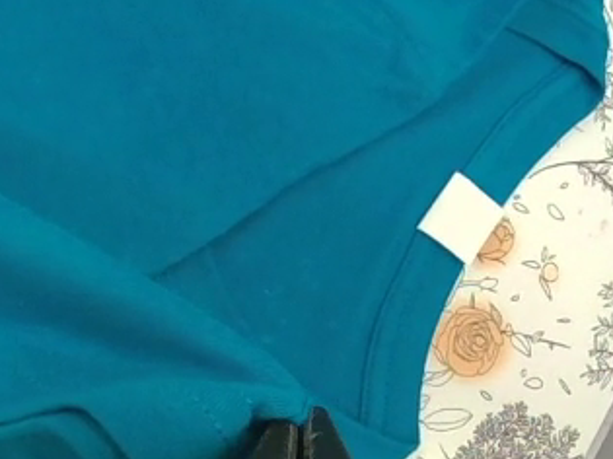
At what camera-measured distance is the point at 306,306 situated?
0.845 ft

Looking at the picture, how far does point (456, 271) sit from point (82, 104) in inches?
5.47

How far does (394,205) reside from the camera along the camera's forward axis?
271 mm

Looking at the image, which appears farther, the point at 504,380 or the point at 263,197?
the point at 504,380

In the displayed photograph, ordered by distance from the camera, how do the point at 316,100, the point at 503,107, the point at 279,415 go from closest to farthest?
the point at 279,415 < the point at 316,100 < the point at 503,107

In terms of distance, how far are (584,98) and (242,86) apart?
5.30 inches

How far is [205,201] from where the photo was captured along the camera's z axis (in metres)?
0.249

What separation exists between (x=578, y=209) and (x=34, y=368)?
0.212 metres

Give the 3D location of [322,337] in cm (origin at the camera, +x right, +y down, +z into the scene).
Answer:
(0.5, 3.7, 25.8)

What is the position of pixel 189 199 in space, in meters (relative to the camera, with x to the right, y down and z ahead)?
(-0.037, -0.009, 0.247)

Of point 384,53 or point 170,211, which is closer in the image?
point 170,211

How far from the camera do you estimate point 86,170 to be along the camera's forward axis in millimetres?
239

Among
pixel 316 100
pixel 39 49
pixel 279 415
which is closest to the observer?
pixel 279 415

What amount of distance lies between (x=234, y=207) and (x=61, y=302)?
66mm

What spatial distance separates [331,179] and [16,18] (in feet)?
0.359

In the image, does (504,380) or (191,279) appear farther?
(504,380)

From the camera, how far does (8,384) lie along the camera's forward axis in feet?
0.675

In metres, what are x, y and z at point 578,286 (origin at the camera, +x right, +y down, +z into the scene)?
(0.109, 0.023, 0.304)

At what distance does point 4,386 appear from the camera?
0.205m

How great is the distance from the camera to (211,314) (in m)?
0.247

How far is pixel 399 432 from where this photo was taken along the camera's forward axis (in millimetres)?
263

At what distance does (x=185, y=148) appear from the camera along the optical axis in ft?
0.818

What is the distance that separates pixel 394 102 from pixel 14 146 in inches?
4.93
